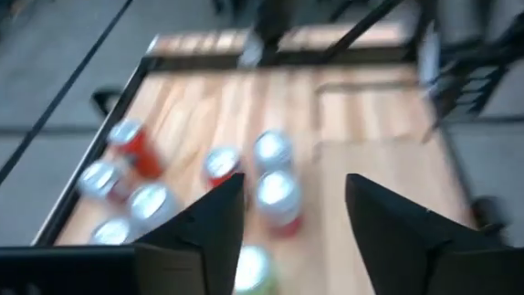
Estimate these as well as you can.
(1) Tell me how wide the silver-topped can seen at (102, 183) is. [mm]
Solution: 79
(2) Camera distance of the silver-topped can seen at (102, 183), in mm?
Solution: 454
